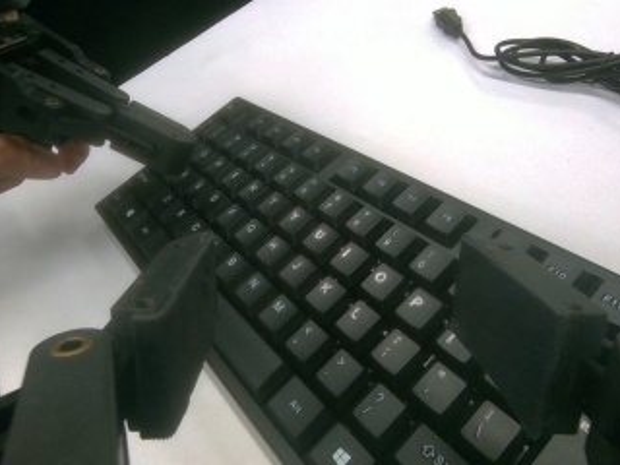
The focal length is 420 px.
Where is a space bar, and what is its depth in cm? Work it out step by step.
Pixel: (260, 369)
Edges: (227, 362), (257, 334)
Span in pixels = √((257 - 227)² + (362 - 334)²) = 41 px
Real span ≈ 1.6 cm
Distance = focal length × real span / span in pixels = 420 × 1.6 / 41 = 16.4 cm
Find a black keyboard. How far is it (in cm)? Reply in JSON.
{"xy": [359, 386], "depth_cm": 15.0}
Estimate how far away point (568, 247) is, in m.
0.181
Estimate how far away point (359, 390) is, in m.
0.150
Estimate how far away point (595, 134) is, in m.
0.216
